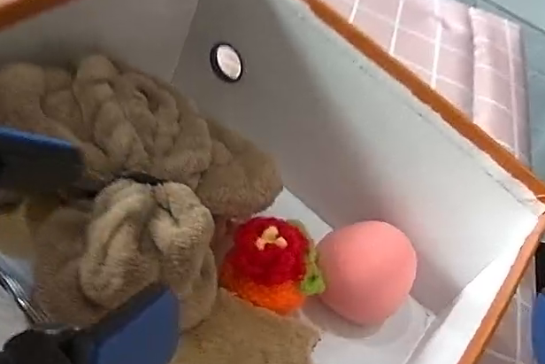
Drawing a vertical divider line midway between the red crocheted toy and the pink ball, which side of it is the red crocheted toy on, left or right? Left.
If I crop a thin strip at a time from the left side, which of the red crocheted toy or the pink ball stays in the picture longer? The pink ball.
